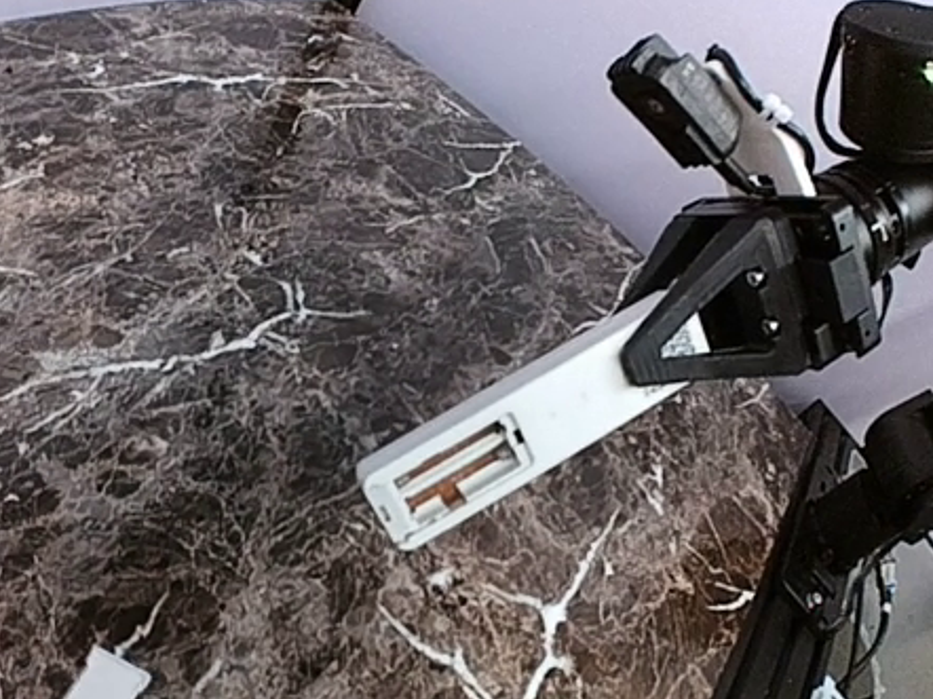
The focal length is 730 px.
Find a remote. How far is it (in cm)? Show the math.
Position in the image: (560, 414)
Edges: (505, 377), (556, 465)
Apparent size = √((556 − 505)² + (465 − 377)²) = 102 px
Physical size ≈ 3.8 cm
Depth = focal length × physical size / apparent size = 730 × 3.8 / 102 = 27.2 cm
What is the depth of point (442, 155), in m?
0.592
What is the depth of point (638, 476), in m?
0.460
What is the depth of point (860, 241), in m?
0.230
